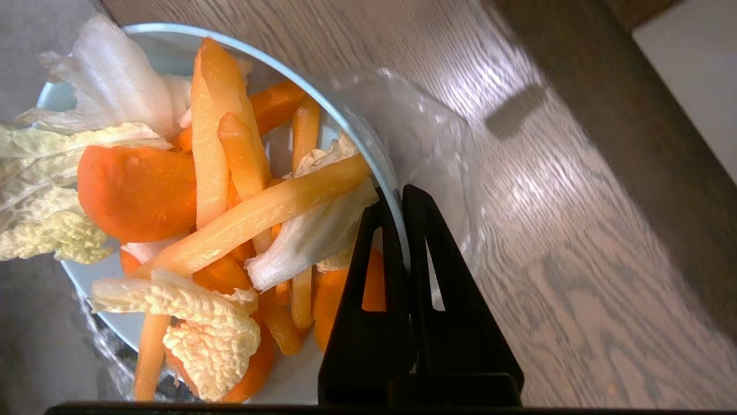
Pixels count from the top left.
Prompt: Is the spot at 557,369 more than 8 inches from where the picture was taken?
Response: yes

Prompt: What's the distance to the spot at 614,228 from the camera position? Tell me briefly.
Response: It's about 18 inches away.

Prompt: How far apart are the spot at 555,146 and the spot at 666,223 in real space, point to point? Tell me briefly.
Response: Around 6 inches.

Prompt: What's the z-distance of the spot at 558,309 from the camera? Tell me briefly.
Response: Around 19 inches.

Prompt: Estimate the distance from the camera to the spot at 299,40. Tell me briefly.
Response: Looks like 20 inches.

Prompt: Depth of the spot at 666,223 from the viewer? Tell me briefly.
Response: The spot at 666,223 sits about 18 inches away.

Prompt: What is the distance between the camera and the spot at 555,146? Tell me briefly.
Response: 18 inches.

